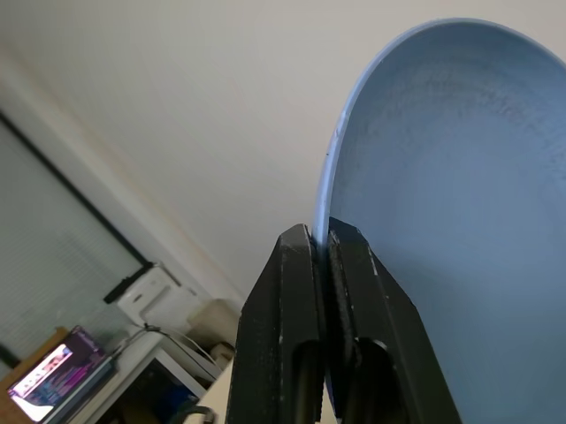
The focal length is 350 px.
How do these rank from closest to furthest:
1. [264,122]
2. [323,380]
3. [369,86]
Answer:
[323,380]
[369,86]
[264,122]

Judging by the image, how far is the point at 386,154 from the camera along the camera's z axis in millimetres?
128

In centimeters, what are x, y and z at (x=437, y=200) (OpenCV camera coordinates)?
(6.4, -0.4, 13.9)

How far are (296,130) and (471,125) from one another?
679 mm

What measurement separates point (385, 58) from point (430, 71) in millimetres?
37

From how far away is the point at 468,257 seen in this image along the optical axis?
0.139 meters

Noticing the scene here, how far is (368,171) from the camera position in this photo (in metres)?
0.122

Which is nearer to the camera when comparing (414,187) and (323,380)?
(323,380)

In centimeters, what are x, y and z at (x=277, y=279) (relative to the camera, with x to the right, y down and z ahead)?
(0.0, 1.4, 7.1)

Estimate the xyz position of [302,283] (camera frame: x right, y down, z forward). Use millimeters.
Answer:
(5, 14, 68)

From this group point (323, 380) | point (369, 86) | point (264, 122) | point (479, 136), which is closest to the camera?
point (323, 380)

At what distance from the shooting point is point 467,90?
0.153 meters

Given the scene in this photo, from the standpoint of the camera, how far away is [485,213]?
151 mm

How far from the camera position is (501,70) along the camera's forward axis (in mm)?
154

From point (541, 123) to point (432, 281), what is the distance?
0.342 feet

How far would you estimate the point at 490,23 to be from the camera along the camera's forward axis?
139 millimetres

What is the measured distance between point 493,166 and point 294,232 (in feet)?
0.410

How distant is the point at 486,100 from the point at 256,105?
0.715 meters

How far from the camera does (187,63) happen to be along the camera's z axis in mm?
851

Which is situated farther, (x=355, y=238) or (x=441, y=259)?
(x=441, y=259)

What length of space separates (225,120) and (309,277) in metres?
0.879

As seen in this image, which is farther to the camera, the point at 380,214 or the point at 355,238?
the point at 380,214

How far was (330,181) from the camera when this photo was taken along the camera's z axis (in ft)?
0.280
